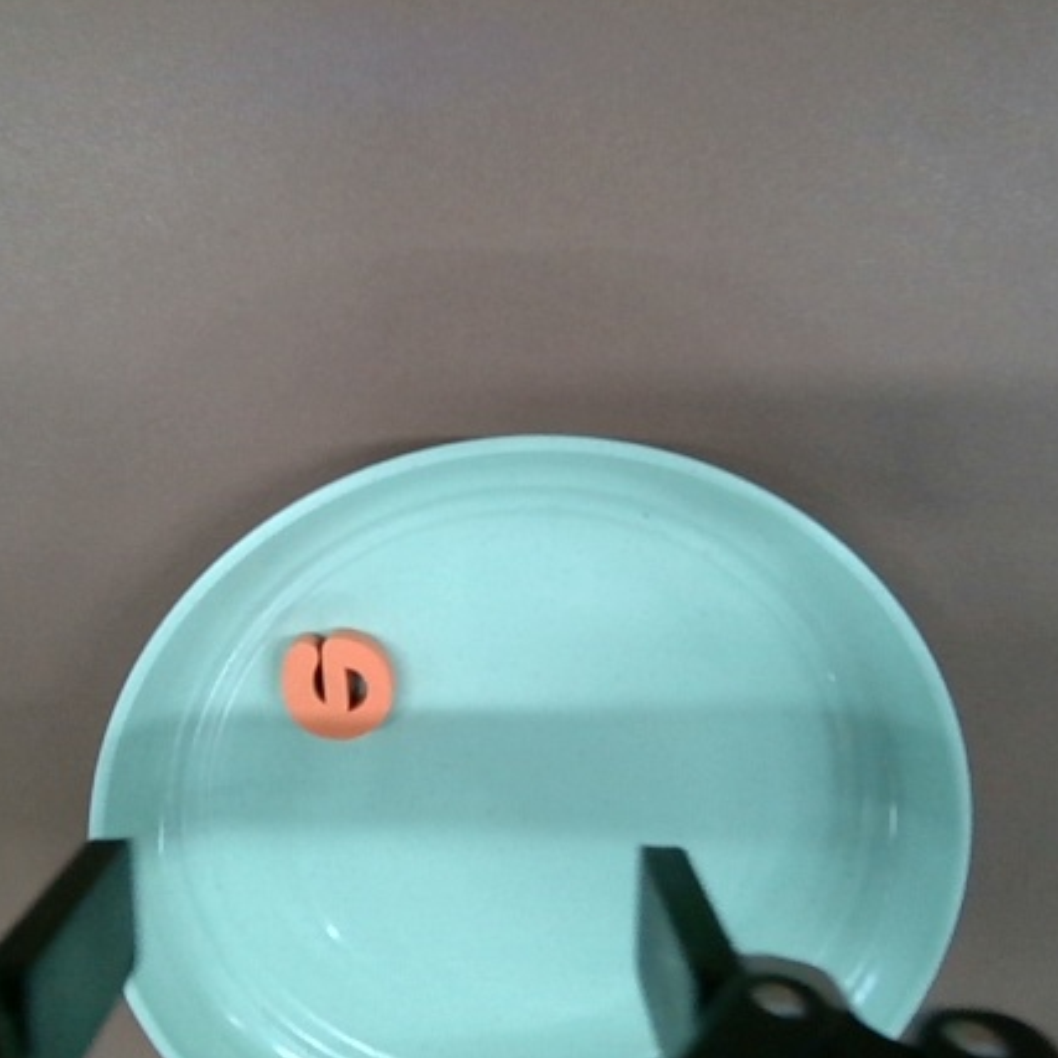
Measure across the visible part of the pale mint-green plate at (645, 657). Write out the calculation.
True size: about 19.1 cm
Edge pixels: (97, 776), (965, 776)
Size in the image = 965 - 97 = 868 px
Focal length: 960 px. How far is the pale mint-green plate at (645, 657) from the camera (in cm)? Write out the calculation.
Depth = focal length * true size / size in the image = 960 * 19.1 / 868 = 21.1 cm
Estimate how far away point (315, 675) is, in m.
0.22
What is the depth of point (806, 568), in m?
0.21
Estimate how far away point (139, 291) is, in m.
0.21
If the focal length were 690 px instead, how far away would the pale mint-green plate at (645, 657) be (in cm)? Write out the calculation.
Depth = focal length * true size / size in the image = 690 * 19.1 / 868 = 15.2 cm
